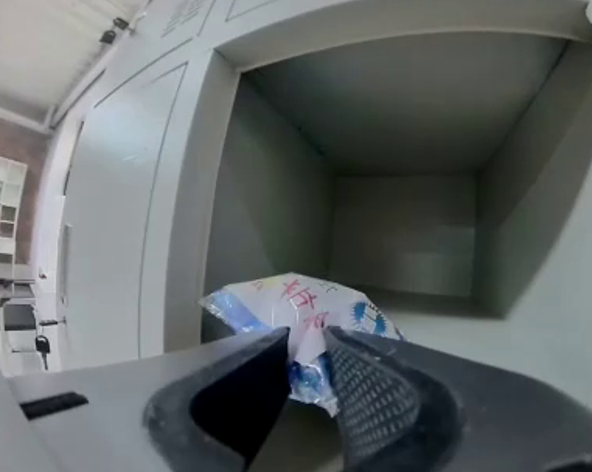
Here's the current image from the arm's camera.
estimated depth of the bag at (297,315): 126 millimeters
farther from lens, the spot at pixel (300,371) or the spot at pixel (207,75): the spot at pixel (207,75)
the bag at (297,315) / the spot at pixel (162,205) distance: 108 millimeters
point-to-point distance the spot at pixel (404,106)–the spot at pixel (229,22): 176 millimeters
